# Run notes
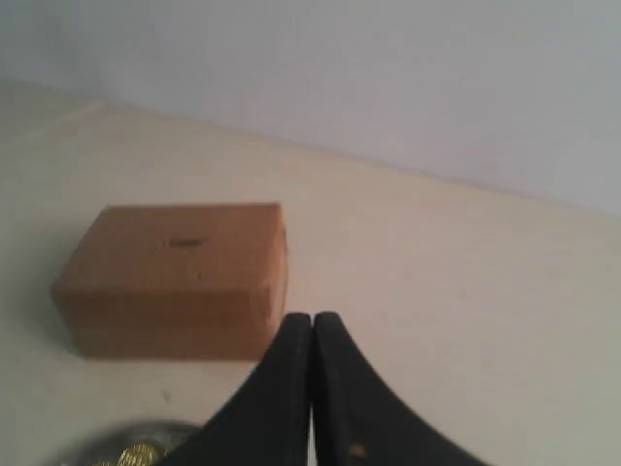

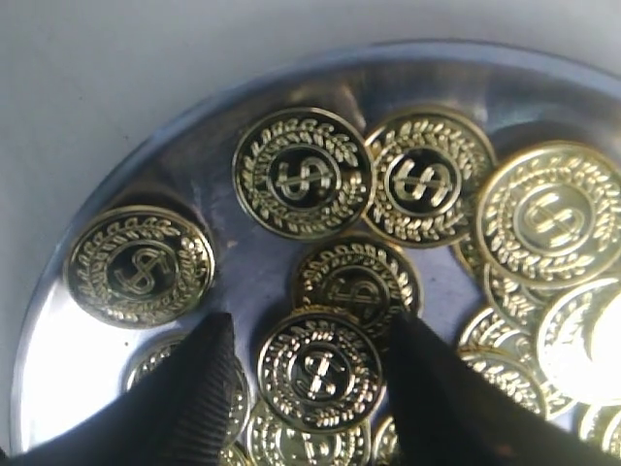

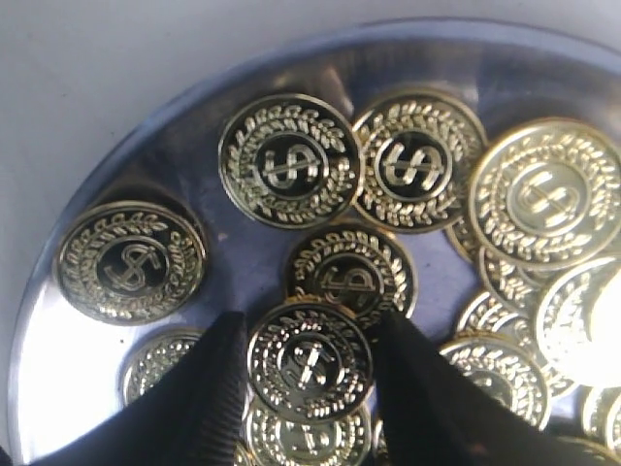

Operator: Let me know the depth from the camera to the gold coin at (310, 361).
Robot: Approx. 0.114m.
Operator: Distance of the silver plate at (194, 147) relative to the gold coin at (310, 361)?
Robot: Approx. 0.057m.
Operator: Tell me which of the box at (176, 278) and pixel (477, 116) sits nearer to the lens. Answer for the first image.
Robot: The box at (176, 278).
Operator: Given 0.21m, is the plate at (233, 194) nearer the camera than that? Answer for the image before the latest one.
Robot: Yes.
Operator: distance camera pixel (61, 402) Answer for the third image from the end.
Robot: Approx. 0.442m.
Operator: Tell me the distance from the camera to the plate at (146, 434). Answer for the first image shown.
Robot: Approx. 0.404m.
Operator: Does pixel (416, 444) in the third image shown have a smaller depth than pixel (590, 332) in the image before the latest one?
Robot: Yes.
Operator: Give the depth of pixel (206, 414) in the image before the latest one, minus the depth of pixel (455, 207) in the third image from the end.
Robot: -0.549m.
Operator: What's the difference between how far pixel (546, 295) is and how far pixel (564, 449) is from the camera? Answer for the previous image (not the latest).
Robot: Approx. 0.052m.
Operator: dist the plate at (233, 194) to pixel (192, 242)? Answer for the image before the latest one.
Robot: Approx. 0.015m.
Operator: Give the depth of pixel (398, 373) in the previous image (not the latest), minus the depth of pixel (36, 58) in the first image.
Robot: -0.923m.
